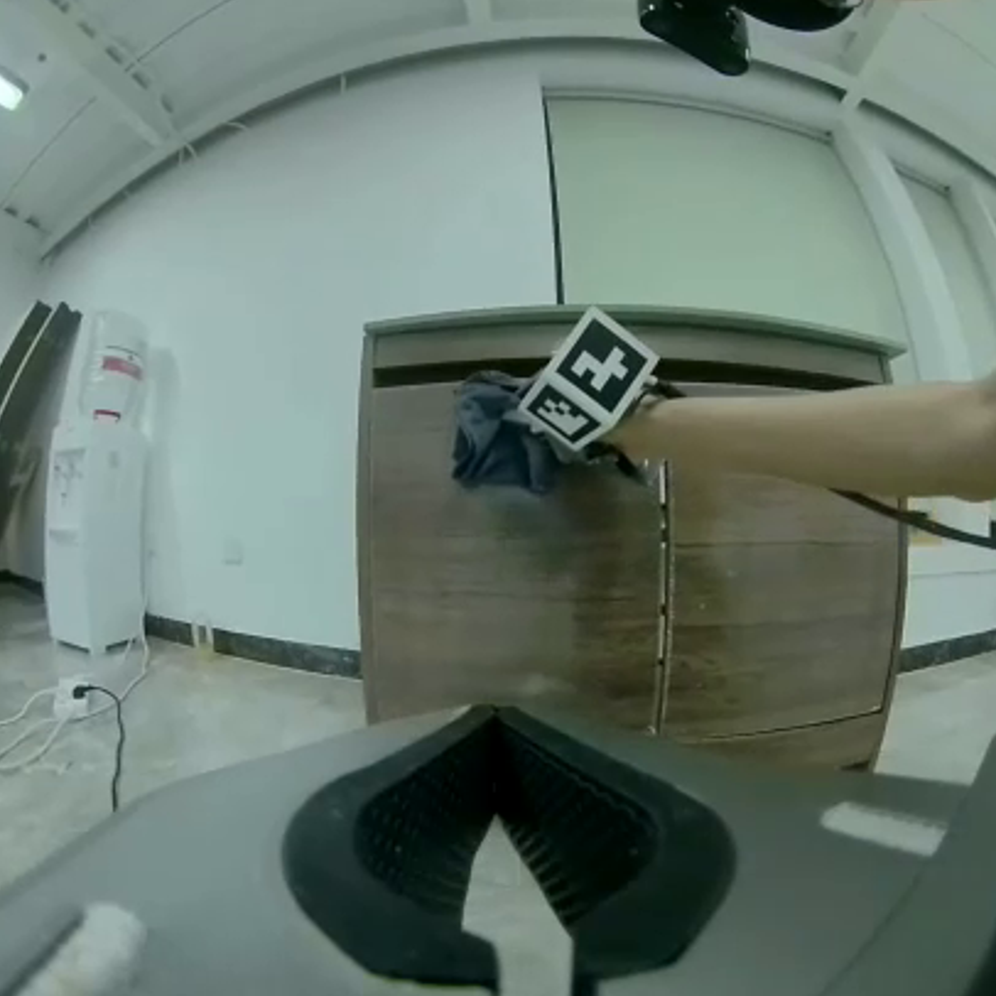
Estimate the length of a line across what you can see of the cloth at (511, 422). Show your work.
True size: about 12.8 cm
Endpoints: (508, 487), (513, 380)
Size in the image = sqrt((513 - 508)^2 + (487 - 380)^2) = 107 px
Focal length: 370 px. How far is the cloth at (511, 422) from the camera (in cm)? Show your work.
Distance = focal length * true size / size in the image = 370 * 12.8 / 107 = 44.3 cm
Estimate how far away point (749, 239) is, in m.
0.993
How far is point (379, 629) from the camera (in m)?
0.460
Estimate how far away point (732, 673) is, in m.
0.389
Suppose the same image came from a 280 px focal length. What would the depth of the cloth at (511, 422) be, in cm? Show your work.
Distance = focal length * true size / size in the image = 280 * 12.8 / 107 = 33.5 cm
